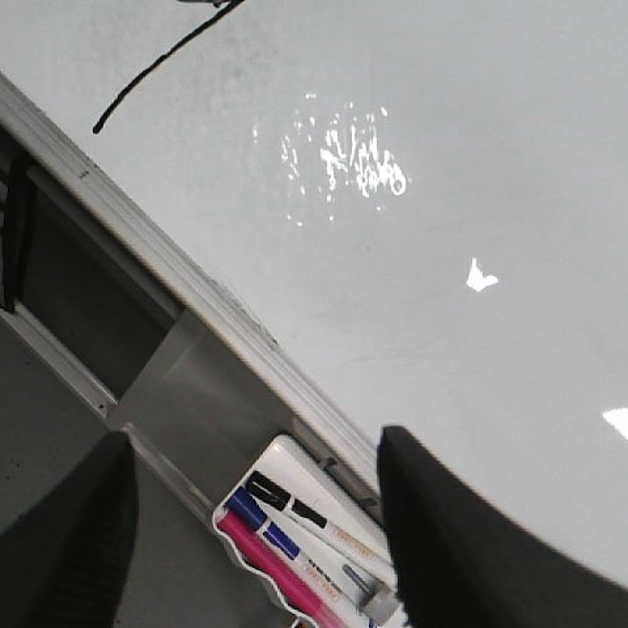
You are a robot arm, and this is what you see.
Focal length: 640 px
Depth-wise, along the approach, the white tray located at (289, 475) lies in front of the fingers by 29.2 centimetres.
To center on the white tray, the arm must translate right.
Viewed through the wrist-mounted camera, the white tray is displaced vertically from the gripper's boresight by 21.1 centimetres down.
